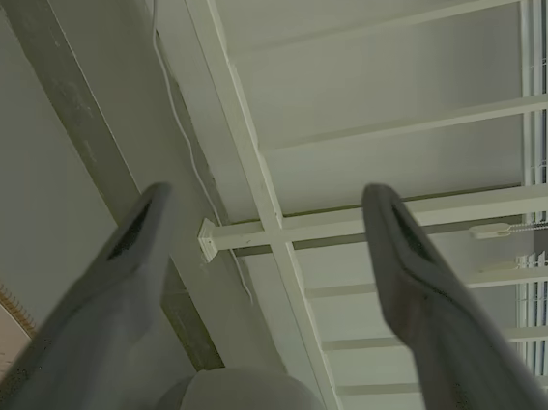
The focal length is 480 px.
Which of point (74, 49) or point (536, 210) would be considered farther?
point (536, 210)

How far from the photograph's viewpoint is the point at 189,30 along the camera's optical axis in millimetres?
995

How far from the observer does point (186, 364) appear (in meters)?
1.044

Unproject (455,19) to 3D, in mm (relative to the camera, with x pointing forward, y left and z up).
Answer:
(932, -364, 373)

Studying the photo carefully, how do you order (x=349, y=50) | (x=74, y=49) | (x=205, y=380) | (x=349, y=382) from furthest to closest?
(x=349, y=382) > (x=349, y=50) > (x=205, y=380) > (x=74, y=49)

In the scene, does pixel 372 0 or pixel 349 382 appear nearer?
pixel 372 0

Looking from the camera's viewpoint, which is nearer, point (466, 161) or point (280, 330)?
point (466, 161)

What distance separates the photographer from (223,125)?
1.106 m

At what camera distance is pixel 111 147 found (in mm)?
756

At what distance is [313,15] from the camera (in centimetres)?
96.7

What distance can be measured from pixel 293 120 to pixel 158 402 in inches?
26.34

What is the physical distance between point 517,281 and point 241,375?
611 millimetres

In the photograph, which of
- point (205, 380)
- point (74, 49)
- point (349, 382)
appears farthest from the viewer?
point (349, 382)

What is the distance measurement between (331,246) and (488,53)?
595 mm

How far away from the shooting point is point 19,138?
0.643 meters

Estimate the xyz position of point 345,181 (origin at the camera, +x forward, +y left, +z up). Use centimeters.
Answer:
(119.6, -17.9, 6.1)

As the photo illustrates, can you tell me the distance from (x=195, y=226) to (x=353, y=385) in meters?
0.680

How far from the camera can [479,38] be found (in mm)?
948

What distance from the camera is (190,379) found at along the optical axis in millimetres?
833

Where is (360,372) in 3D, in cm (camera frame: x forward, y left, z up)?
(131.1, -23.3, -45.1)

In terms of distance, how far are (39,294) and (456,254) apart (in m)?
0.869

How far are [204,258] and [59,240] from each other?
0.393 metres

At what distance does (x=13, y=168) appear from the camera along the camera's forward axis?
2.044ft
